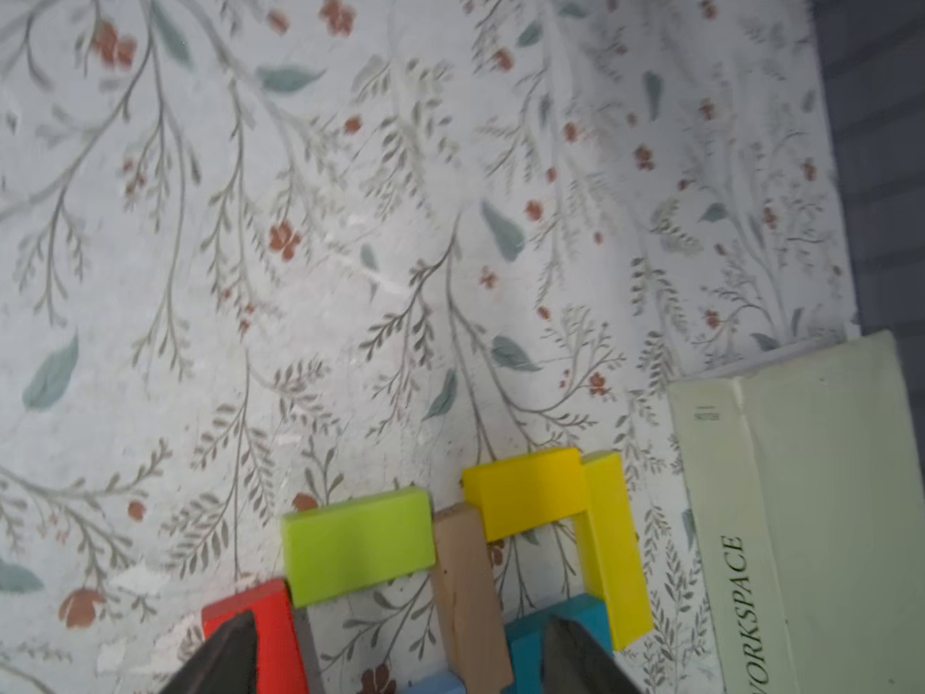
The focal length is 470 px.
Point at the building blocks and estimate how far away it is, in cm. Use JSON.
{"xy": [470, 584], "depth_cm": 20.5}
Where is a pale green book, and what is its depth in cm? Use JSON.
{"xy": [829, 548], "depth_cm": 27.7}
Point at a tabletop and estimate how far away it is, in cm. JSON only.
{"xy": [120, 257], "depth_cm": 17.2}
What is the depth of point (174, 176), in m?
0.182
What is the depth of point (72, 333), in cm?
16.4
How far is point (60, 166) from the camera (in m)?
0.166
